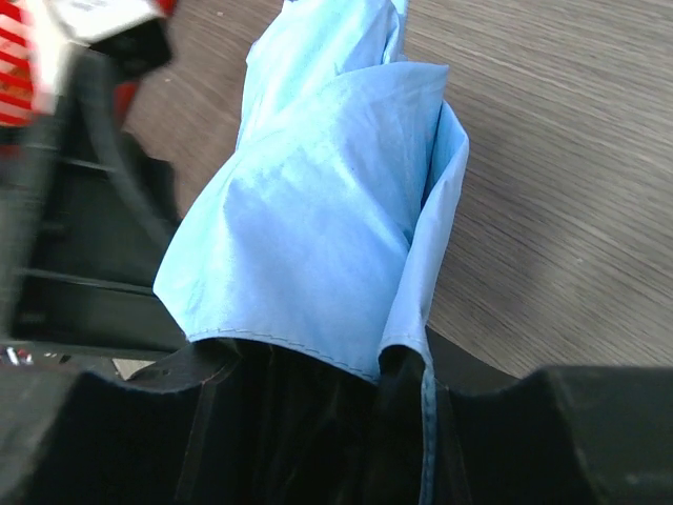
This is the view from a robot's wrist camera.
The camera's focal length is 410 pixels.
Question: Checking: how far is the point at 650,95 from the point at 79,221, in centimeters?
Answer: 23.2 cm

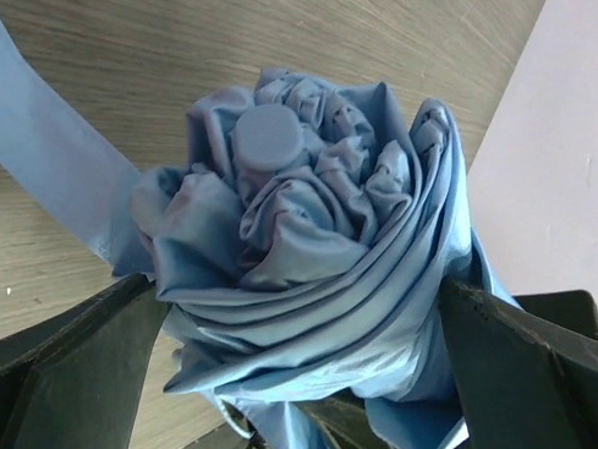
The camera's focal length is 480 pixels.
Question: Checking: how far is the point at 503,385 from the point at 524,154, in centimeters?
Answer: 62.2 cm

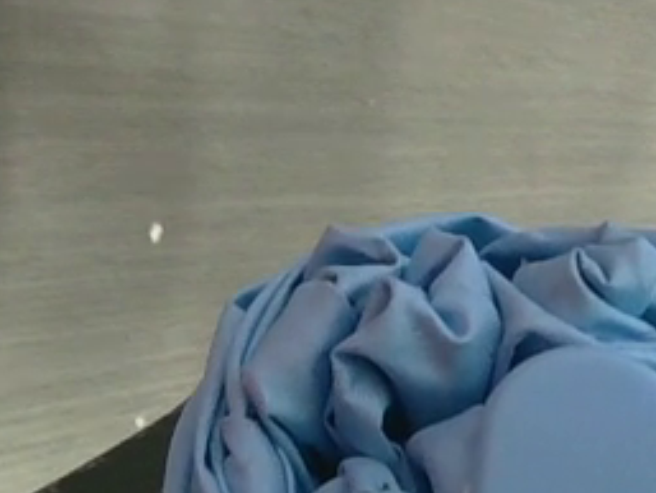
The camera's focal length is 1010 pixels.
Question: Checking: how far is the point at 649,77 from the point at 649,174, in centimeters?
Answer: 5.1 cm

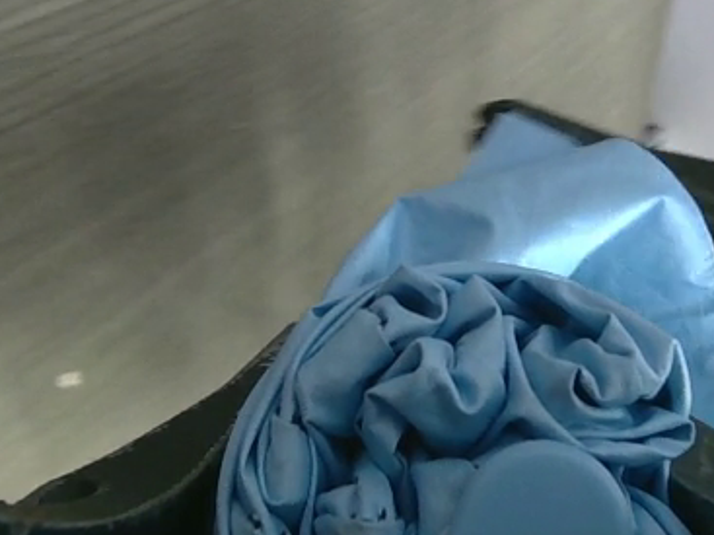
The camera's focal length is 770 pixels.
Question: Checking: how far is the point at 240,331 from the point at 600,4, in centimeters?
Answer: 29.9 cm

